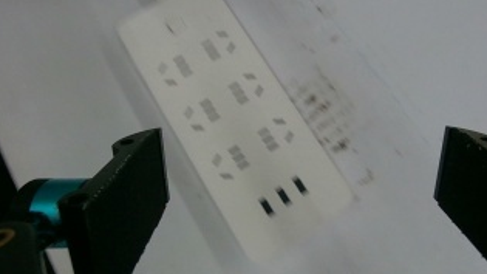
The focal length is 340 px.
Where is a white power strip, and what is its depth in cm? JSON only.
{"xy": [237, 113], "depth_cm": 24.9}
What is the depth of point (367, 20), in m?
0.30
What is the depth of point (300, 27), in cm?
29.9
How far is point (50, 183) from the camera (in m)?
0.08
